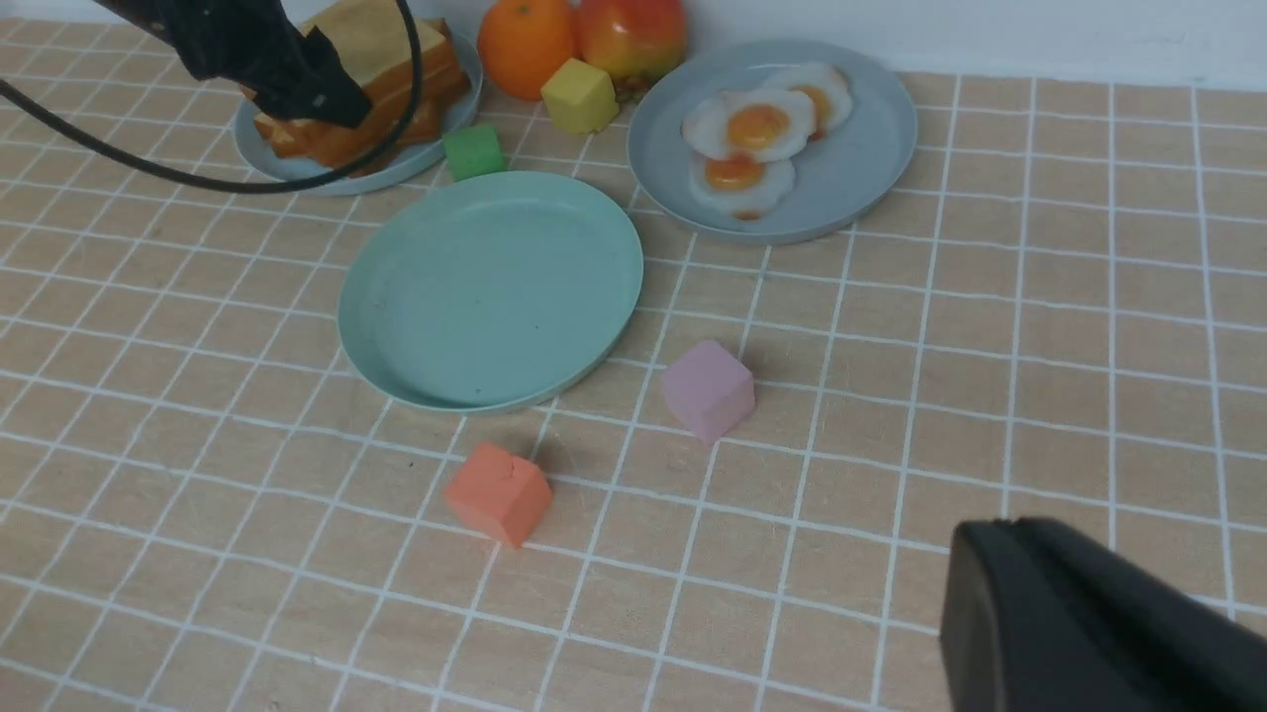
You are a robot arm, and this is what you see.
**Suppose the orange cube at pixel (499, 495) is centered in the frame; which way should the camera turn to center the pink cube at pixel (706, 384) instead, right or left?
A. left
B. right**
B

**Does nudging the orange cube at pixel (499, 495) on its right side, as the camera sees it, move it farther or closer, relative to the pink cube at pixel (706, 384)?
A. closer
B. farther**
B

